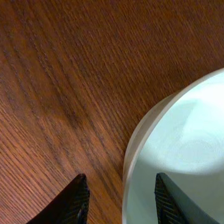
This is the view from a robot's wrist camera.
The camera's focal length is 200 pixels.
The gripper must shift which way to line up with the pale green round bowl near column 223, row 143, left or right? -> right
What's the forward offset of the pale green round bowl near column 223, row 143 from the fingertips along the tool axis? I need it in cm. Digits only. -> 4.8
